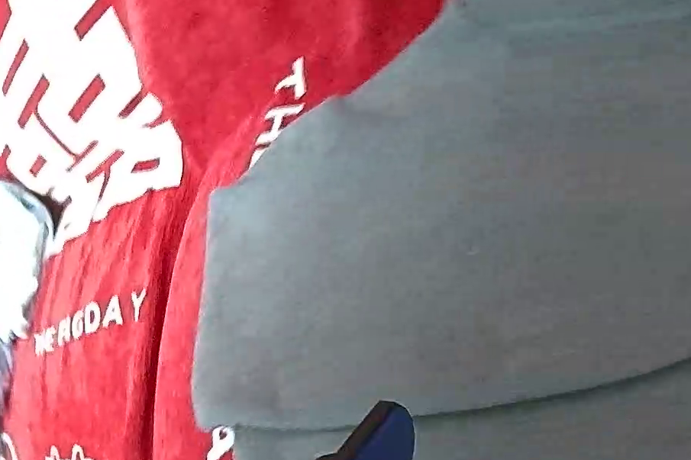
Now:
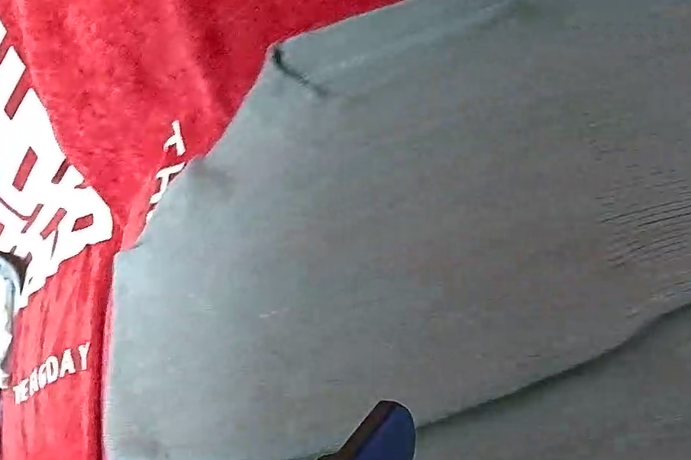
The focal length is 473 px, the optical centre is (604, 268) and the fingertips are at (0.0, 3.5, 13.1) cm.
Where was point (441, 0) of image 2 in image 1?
out of view
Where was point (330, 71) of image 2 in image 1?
[521, 29]
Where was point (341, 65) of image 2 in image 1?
[534, 26]
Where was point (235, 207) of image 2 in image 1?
[377, 151]
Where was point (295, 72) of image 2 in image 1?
[483, 22]
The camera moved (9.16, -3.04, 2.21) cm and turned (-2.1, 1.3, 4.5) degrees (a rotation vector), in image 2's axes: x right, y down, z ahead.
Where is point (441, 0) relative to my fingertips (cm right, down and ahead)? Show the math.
In image 1: out of view, so can't triangulate
Depth by eye ≈ 20.6 cm
Right of the camera ≈ -8.4 cm
Down from the camera ≈ -13.9 cm
Offset = (right, down, depth) - fingertips = (-8.4, -13.9, 20.6) - (0.0, 3.5, 13.1) = (-8.4, -17.4, 7.5) cm
Between the fingers? no
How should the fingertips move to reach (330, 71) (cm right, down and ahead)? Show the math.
In image 1: (521, 29)
Lens distortion: too large to triangulate
Depth by eye ≈ 21.2 cm
Right of the camera ≈ -15.1 cm
Down from the camera ≈ -10.9 cm
Offset = (right, down, depth) - fingertips = (-15.1, -10.9, 21.2) - (0.0, 3.5, 13.1) = (-15.1, -14.4, 8.1) cm
Between the fingers? no
